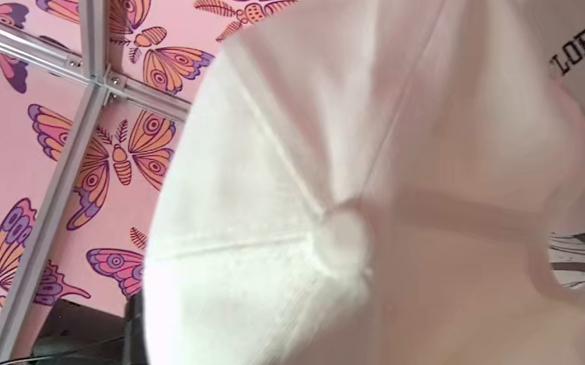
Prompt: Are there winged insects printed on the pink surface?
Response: Yes, the pink surface is printed with colourful winged insects.

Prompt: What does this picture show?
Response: A cream cap with a button on top is seen up close, in front of a pink surface with butterfly and moth prints and metal framing.

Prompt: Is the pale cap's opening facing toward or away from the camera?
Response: Away from the camera

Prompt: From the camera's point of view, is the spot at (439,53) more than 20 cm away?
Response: No

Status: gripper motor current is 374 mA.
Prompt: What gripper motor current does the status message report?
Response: The reported gripper motor current is 374 mA.

